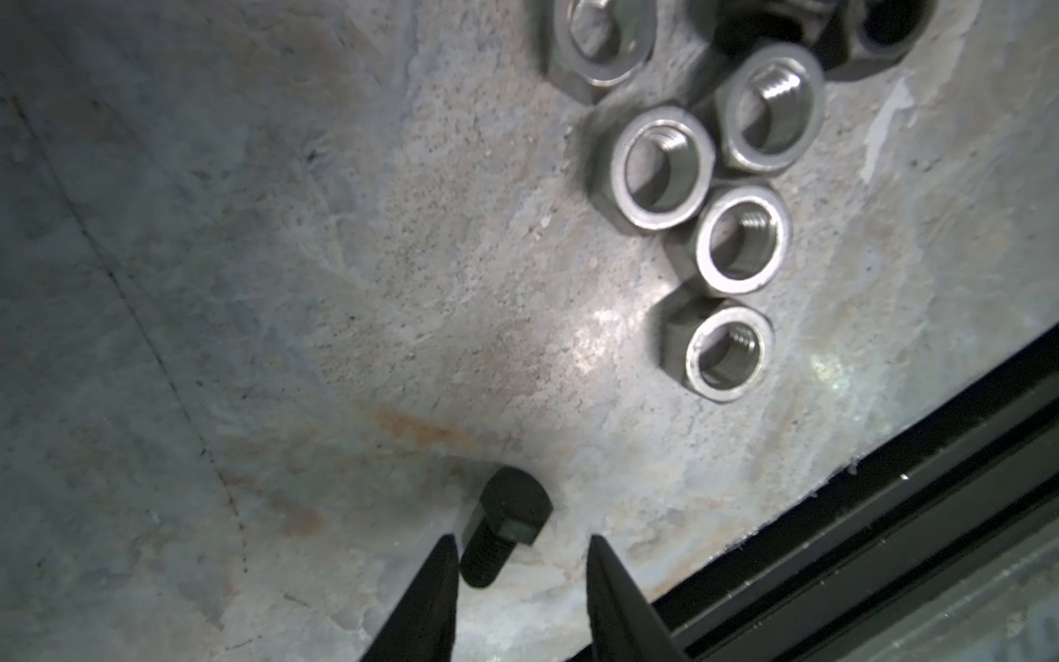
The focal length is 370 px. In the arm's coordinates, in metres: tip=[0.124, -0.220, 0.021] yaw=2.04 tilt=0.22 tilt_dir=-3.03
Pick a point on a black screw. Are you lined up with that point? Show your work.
Black screw: at (516, 504)
Spot straight below the gripper: (518, 551)
Error right in the image ≈ 0.000 m
Error up in the image ≈ 0.010 m
Image right, in the arm's axes = (cos(yaw), sin(yaw)) = (cos(2.04), sin(2.04)) = (-0.452, 0.892)
Image up, in the arm's axes = (-sin(yaw), cos(yaw)) = (-0.892, -0.452)
Move = error right × image right + error up × image up = 0.000 × (-0.452, 0.892) + 0.010 × (-0.892, -0.452) = (-0.009, -0.005) m
Goal = tip + move = (0.124, -0.220) + (-0.009, -0.005) = (0.115, -0.225) m
Length of the move = √((-0.009)² + (-0.005)²) = 0.010 m
Lined up (within 0.02 m)? 0.010 < 0.02, so yes
